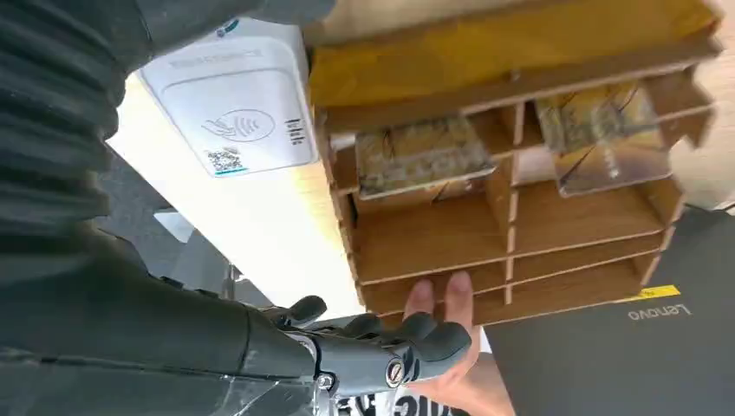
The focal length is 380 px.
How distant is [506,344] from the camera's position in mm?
386

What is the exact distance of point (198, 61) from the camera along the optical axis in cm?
15.8

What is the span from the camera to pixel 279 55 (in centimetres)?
16.0

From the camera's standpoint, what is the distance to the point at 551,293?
0.269 m

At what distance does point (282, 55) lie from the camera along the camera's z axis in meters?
0.161
